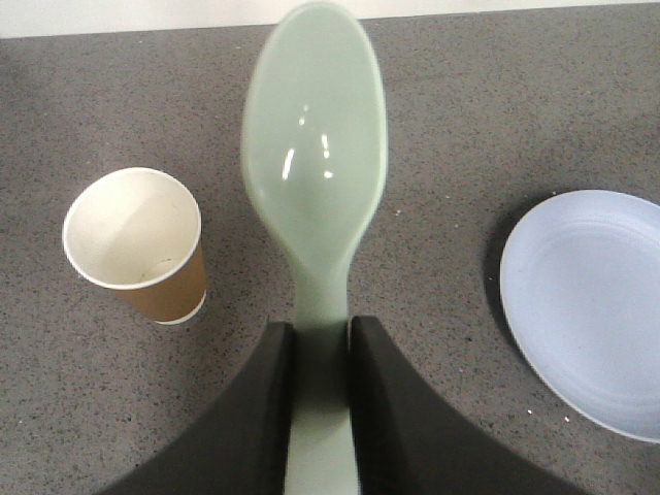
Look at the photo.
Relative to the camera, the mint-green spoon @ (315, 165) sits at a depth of 12.0 cm.
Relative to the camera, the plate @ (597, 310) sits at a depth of 45.6 cm.
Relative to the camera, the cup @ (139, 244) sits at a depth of 42.3 cm.
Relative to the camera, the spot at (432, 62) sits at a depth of 60.3 cm.
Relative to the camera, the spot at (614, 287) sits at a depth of 46.6 cm.
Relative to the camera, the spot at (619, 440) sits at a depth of 41.6 cm.
